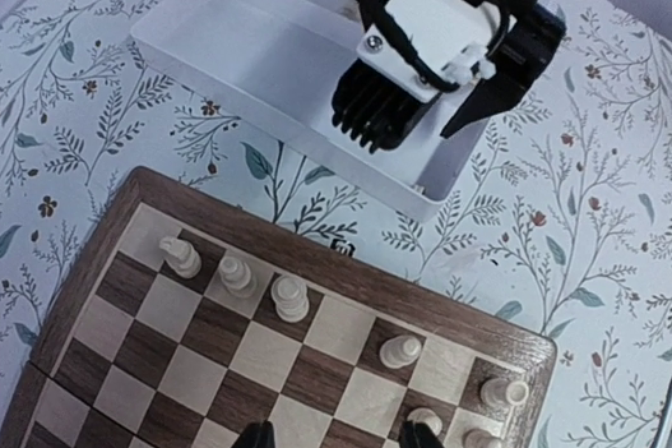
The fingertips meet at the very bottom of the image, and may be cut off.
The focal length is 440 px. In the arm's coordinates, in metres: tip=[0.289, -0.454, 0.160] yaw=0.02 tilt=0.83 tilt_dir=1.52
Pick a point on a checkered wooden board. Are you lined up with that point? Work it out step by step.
Checkered wooden board: pixel (264, 355)
Where the gripper would land if it went straight down: (322, 412)
Error right in the picture ≈ -0.031 m
Error up in the picture ≈ 0.031 m
Picture right, in the arm's axes = (cos(yaw), sin(yaw)) = (cos(0.02), sin(0.02)) = (1.000, 0.020)
Picture up, in the arm's axes = (-sin(yaw), cos(yaw)) = (-0.020, 1.000)
Move = error right × picture right + error up × picture up = -0.031 × (1.000, 0.020) + 0.031 × (-0.020, 1.000) = (-0.032, 0.030) m
New position = tip + move = (0.289, -0.454) + (-0.032, 0.030) = (0.257, -0.424) m
Length of the move = √((-0.032)² + 0.030²) = 0.044 m
Lined up (within 0.02 m)? 0.044 ≥ 0.02, so no
